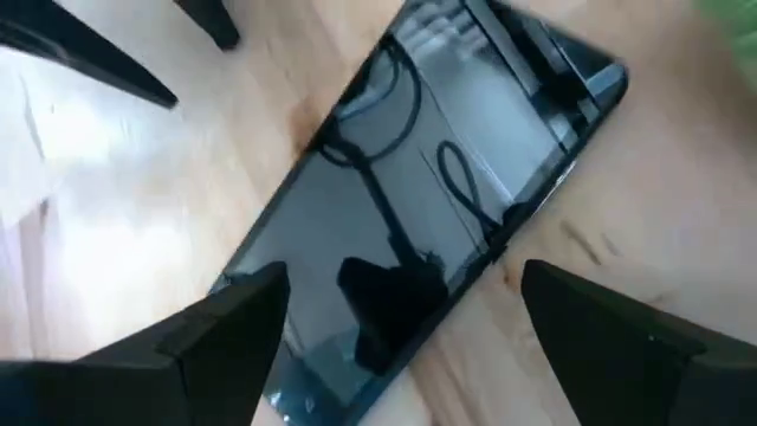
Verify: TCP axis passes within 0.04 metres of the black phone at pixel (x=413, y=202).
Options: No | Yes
Yes
